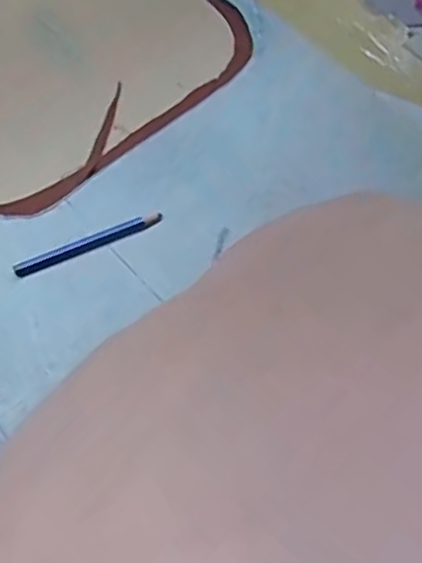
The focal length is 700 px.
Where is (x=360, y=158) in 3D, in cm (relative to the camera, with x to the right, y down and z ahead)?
(10.8, -8.9, 50.3)

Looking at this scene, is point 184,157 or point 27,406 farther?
point 184,157

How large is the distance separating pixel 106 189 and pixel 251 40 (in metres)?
0.179

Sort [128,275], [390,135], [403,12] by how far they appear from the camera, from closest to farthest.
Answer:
[128,275]
[390,135]
[403,12]

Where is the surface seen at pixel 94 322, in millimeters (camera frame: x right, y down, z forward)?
(-73, 25, 437)

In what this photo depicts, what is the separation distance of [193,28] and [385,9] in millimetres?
172

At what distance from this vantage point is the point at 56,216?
46.2 centimetres

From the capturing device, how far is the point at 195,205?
479 millimetres

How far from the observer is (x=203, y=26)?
55.1 centimetres

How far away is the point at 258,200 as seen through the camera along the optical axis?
48.4 centimetres

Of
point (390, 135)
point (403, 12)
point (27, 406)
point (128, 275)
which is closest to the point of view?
point (27, 406)

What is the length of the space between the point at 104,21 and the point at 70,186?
0.494ft

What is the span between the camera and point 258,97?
0.514 meters

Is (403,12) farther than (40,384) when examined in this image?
Yes

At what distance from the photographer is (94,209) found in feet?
1.542

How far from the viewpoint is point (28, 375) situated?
42.1 centimetres

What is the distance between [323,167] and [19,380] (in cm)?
25.1

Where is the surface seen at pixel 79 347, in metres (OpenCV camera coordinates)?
(-0.080, 0.039, 0.429)

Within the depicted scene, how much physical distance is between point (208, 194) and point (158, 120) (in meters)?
0.074

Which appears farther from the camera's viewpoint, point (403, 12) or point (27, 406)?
point (403, 12)

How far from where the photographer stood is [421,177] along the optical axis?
501mm

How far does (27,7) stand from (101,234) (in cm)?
21.2

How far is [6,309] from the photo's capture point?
436mm
